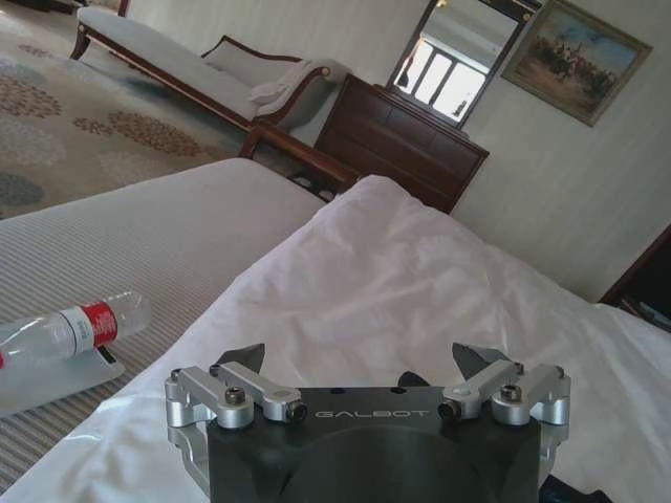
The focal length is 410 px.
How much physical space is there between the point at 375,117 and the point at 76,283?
259.4 centimetres

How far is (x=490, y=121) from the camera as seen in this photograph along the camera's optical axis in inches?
126.44

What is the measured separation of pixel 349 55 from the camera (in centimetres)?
326.7

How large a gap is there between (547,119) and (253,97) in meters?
2.206

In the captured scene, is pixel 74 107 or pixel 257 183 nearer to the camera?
pixel 257 183

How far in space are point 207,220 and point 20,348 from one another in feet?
2.022

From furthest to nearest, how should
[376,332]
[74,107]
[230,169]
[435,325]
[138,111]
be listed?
[138,111], [74,107], [230,169], [435,325], [376,332]

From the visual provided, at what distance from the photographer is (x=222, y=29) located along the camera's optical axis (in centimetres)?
339.0

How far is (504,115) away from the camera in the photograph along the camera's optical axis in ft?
10.420

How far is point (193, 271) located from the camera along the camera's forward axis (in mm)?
862

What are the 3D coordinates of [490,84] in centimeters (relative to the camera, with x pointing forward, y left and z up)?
(311.9, -116.9, 131.1)

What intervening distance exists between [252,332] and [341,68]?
2723mm

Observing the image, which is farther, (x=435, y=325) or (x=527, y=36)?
(x=527, y=36)

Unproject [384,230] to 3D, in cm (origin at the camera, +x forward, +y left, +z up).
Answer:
(109.3, -12.7, 7.1)

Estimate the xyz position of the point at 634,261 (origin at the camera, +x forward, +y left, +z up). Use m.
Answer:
(3.300, -2.407, -0.036)

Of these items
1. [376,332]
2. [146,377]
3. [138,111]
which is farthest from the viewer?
[138,111]

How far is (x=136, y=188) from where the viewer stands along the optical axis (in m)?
1.048

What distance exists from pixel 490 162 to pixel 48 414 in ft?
11.076

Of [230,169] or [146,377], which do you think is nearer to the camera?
[146,377]

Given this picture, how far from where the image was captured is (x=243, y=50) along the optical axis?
10.932 ft

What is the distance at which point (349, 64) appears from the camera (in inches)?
129.52

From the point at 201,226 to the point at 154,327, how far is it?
396 mm

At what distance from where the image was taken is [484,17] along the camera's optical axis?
295.6cm
